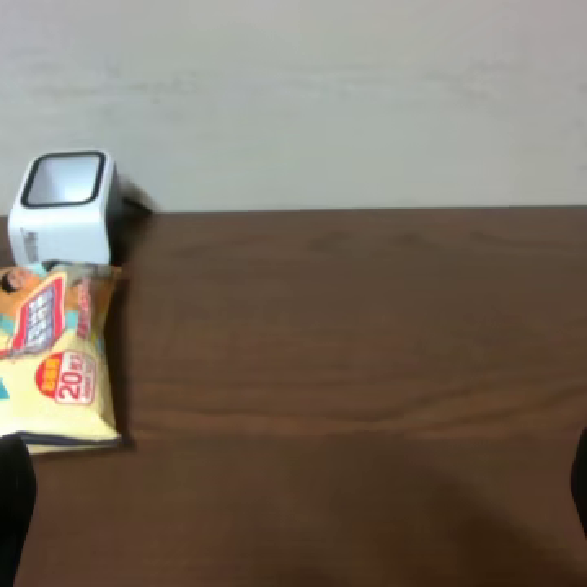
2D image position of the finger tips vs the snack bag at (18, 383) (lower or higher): lower
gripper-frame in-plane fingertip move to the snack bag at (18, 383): left 15.8 cm, down 10.1 cm
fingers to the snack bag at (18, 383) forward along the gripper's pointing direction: 17.7 cm
